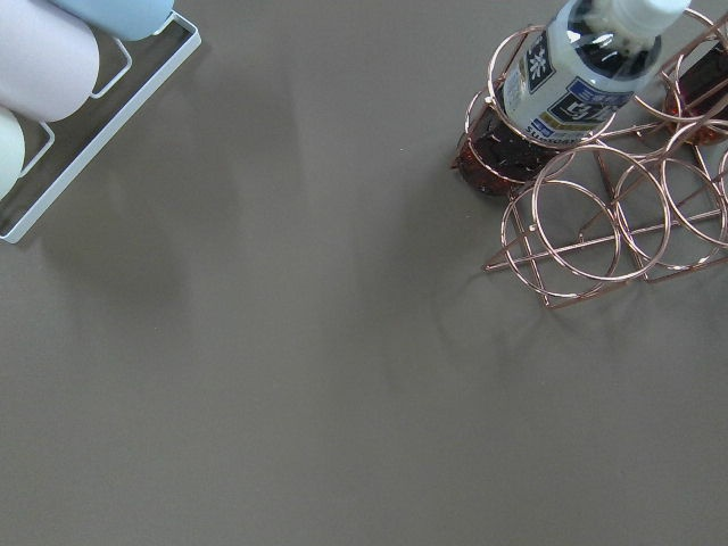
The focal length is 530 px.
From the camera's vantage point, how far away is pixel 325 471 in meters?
0.384

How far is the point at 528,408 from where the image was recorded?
1.328 ft

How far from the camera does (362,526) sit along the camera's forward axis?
378 millimetres

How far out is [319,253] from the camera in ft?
1.374

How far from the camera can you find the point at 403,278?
0.419 metres

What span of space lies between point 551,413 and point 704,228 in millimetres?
211

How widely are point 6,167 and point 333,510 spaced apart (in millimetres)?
312

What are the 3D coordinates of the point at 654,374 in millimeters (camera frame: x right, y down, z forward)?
(229, 78, 417)

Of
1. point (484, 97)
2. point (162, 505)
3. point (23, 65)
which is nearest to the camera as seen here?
point (23, 65)

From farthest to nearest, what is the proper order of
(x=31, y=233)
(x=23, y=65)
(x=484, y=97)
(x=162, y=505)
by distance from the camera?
1. (x=484, y=97)
2. (x=31, y=233)
3. (x=162, y=505)
4. (x=23, y=65)

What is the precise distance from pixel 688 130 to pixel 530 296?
158 millimetres

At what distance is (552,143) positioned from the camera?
328 mm

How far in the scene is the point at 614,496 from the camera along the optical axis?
0.395m

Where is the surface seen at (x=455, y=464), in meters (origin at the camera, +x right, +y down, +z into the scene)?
(0.067, 0.140, 0.392)

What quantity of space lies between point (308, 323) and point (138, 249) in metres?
0.144

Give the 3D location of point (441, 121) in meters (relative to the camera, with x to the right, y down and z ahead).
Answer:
(0.066, -0.132, 0.451)

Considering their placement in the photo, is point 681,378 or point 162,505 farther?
point 681,378

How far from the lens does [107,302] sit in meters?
0.399

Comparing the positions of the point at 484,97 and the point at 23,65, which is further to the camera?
the point at 484,97

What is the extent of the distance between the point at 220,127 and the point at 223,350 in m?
0.182

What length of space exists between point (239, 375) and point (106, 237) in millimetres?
150

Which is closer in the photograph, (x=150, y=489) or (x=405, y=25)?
(x=150, y=489)

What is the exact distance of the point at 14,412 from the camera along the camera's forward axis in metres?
0.377
